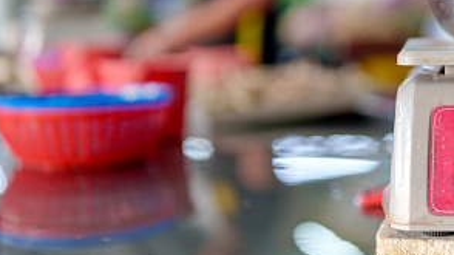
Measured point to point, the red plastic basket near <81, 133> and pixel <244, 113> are 0.63 metres apart.
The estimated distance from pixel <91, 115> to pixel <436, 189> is 0.73 metres.
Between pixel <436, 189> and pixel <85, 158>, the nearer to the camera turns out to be pixel <436, 189>.
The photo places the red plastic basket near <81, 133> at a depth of 1.83 metres.
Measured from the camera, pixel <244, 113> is 2.44 metres away.
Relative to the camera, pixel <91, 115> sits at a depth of 1.82 metres.
